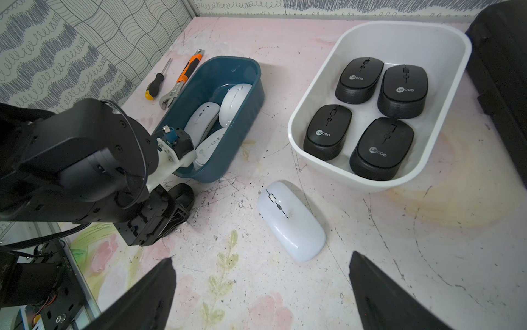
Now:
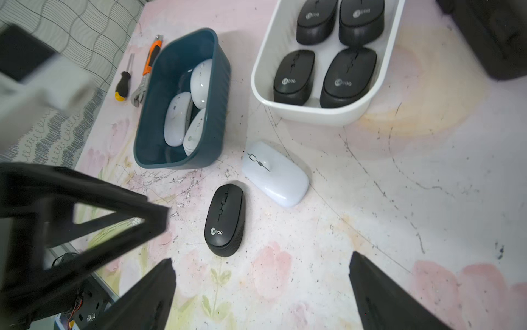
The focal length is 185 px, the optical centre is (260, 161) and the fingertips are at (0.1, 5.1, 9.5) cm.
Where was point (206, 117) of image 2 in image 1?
[223, 138]
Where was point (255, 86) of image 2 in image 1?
[290, 129]
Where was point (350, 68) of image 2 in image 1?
[387, 140]
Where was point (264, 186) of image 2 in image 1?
[277, 230]
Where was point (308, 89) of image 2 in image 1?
[340, 146]
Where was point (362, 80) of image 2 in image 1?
[398, 155]
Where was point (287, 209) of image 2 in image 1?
[298, 262]
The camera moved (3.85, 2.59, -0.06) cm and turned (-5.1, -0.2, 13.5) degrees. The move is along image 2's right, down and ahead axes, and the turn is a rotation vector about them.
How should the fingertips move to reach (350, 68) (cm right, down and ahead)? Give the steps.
Match in image 1: (387, 140)
Lens distortion: small
Corrected for the turn = (387, 140) rotated by (5.1, 0.2, -13.5) degrees = (380, 93)
Disparity in x = 380 - 350 = 30 px
Pixels from centre = 380 - 260 = 120 px
Depth = (focal length · move right - pixels from centre · move ahead) / disparity = (185 · 3.85 - 120 · (-0.06)) / 30 = (712.25 - (-7.2)) / 30 = 719.45 / 30 = 24.0 cm
Right of the camera ≈ 11.7 cm
Down from the camera ≈ -11.2 cm
Offset = (right, down, depth) - fingertips = (11.7, -11.2, 24.0) - (0.1, 5.1, 9.5) = (11.6, -16.3, 14.5) cm
Between the fingers? no
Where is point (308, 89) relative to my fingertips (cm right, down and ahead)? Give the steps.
Match in image 1: (340, 146)
Lens distortion: small
Corrected for the turn = (340, 146) rotated by (5.1, 0.2, -13.5) degrees = (334, 111)
Disparity in x = 334 - 308 = 26 px
Pixels from centre = 334 - 260 = 74 px
Depth = (focal length · move right - pixels from centre · move ahead) / disparity = (185 · 3.85 - 74 · (-0.06)) / 26 = (712.25 - (-4.44)) / 26 = 716.69 / 26 = 27.6 cm
Right of the camera ≈ 7.2 cm
Down from the camera ≈ -10.0 cm
Offset = (right, down, depth) - fingertips = (7.2, -10.0, 27.6) - (0.1, 5.1, 9.5) = (7.1, -15.1, 18.1) cm
Between the fingers? no
